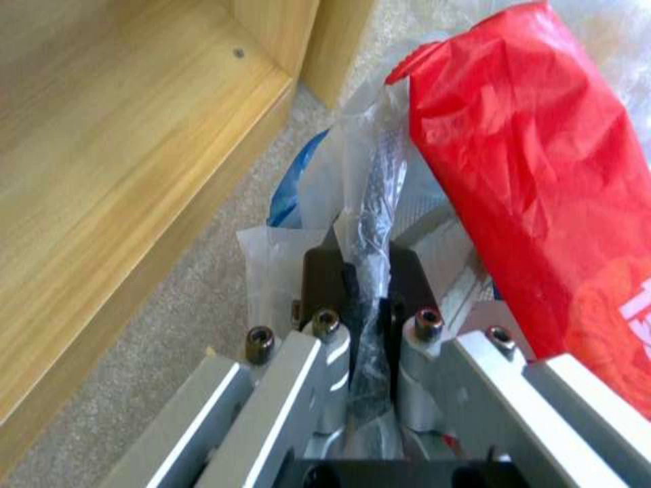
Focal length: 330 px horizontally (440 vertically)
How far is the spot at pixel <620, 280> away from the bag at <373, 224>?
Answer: Approximately 7.0 centimeters
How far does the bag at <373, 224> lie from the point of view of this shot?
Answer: Approximately 11.2 centimeters
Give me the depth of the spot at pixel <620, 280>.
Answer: Approximately 9.0 centimeters
